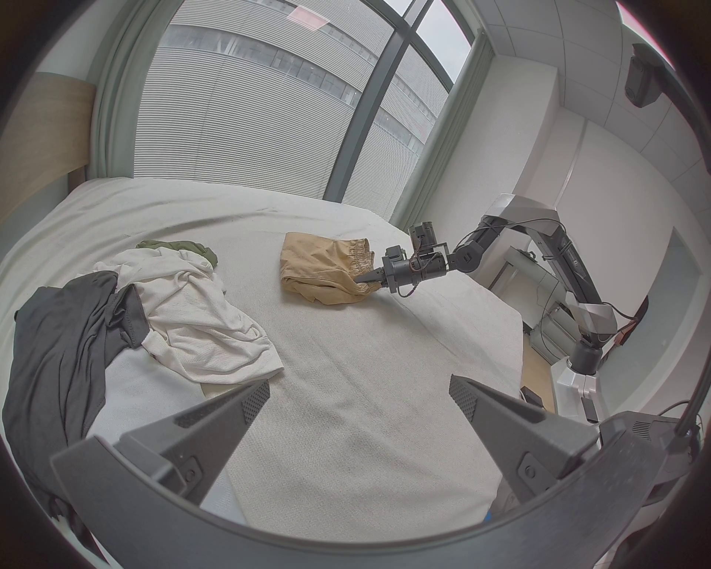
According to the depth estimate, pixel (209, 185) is 73.3 cm from the camera.
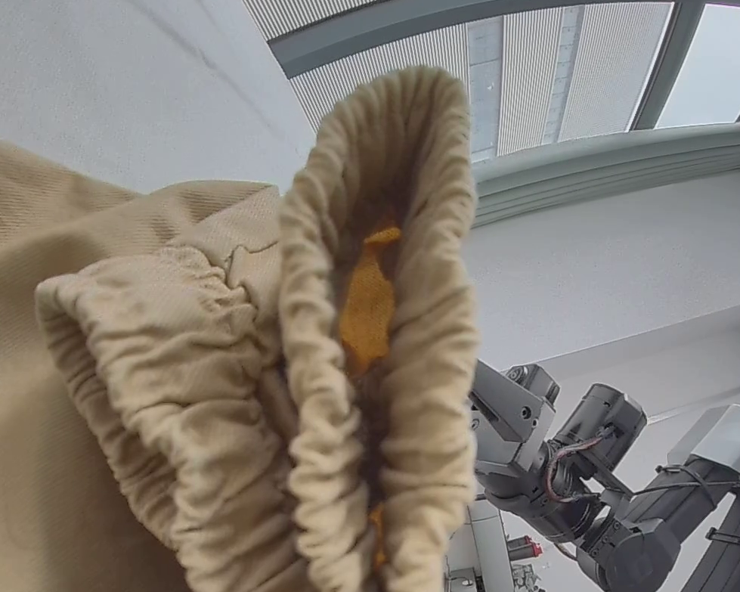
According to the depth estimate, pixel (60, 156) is 17.6 cm from the camera.
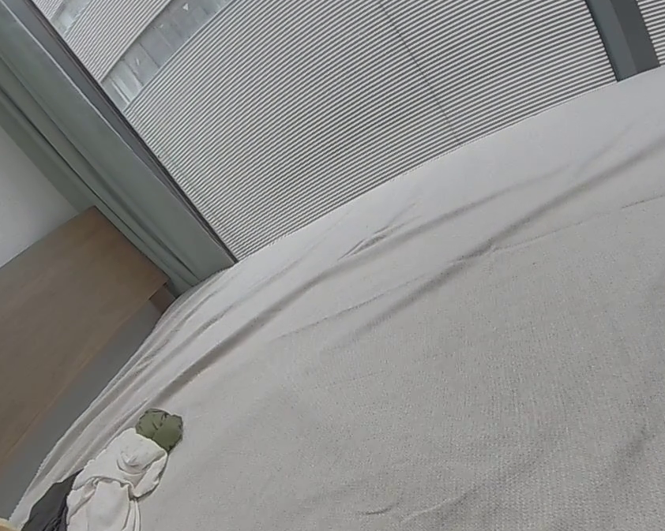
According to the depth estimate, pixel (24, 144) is 131.0 cm from the camera.
